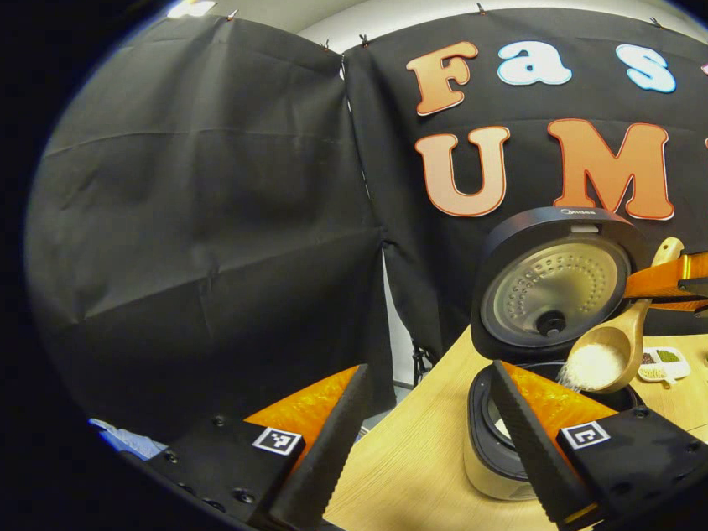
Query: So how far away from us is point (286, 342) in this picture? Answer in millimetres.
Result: Approx. 735mm.
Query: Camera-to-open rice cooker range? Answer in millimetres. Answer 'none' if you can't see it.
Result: Approx. 191mm.
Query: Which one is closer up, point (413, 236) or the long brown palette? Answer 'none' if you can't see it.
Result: none
